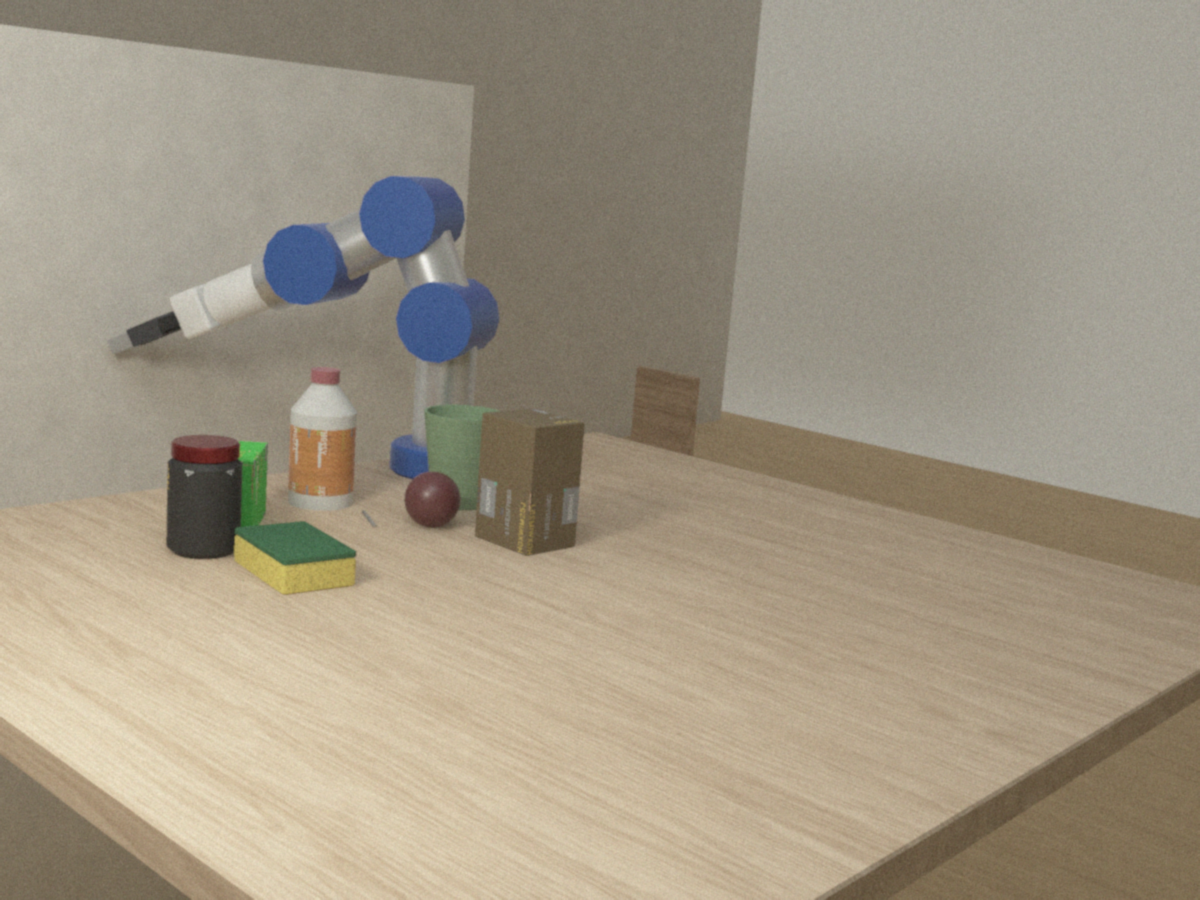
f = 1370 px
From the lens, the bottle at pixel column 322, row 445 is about 1.40 m away.
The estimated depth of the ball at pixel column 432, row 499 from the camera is 1.35 m.
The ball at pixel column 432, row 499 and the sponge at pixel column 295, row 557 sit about 0.23 m from each other.
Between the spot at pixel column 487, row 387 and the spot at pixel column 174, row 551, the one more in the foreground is the spot at pixel column 174, row 551.
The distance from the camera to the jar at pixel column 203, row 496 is 1.20 m.
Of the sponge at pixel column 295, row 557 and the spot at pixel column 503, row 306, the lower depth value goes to the sponge at pixel column 295, row 557.
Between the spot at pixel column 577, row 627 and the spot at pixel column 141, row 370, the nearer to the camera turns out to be the spot at pixel column 577, row 627.
